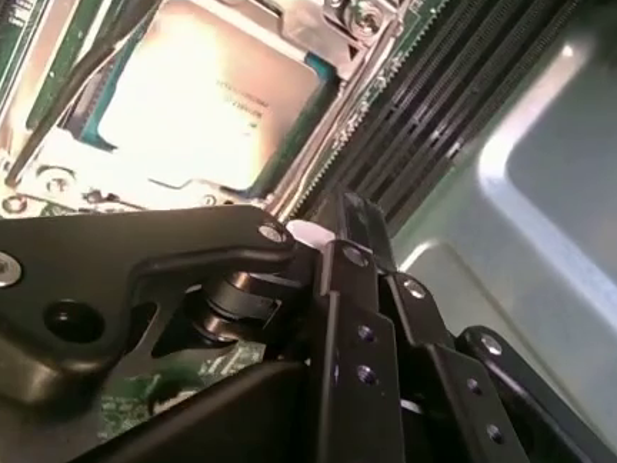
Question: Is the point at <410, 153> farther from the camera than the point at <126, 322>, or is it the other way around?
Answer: The point at <410, 153> lies farther out.

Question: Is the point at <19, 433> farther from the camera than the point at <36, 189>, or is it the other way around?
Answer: The point at <36, 189> lies farther out.

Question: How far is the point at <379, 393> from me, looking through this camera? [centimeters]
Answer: 7.9 centimetres or so.

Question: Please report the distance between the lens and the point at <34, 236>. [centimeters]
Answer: Around 7.7 centimetres.

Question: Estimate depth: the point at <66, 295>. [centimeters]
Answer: 7.1 centimetres or so.

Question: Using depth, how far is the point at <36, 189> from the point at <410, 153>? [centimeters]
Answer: About 10.4 centimetres, straight-line.

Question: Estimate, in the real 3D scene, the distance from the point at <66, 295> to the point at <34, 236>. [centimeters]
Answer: roughly 1.2 centimetres

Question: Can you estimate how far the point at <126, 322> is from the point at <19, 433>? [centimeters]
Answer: Roughly 1.7 centimetres.

